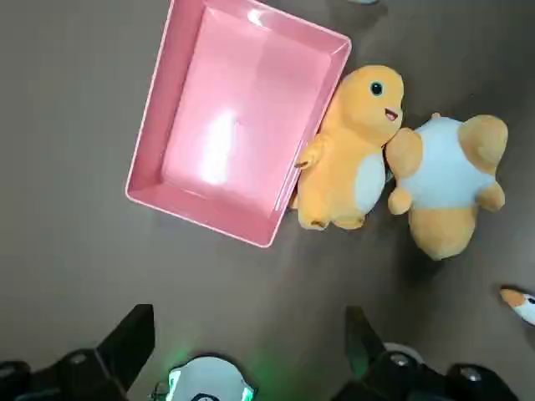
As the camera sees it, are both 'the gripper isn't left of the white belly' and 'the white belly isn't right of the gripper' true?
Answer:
no
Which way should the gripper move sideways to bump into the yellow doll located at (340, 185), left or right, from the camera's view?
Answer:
right
